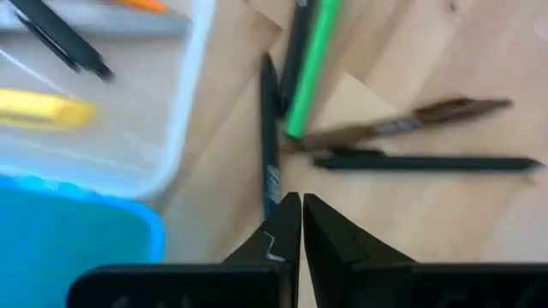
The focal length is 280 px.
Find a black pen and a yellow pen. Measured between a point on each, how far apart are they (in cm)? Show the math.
Black pen: pixel (63, 38), depth ≈ 13.6 cm
Yellow pen: pixel (43, 109), depth ≈ 13.1 cm
Difference in the image plane ≈ 3.6 cm
Depth difference = 13.6 − 13.1 = 0.5 cm
Distance = √(difference in the image plane² + depth difference²) = √(3.6² + 0.5²) = 3.6 cm
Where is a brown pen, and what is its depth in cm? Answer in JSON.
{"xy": [402, 124], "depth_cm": 16.6}
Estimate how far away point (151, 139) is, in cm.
15.0
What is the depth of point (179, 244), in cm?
15.5
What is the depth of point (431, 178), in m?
0.170
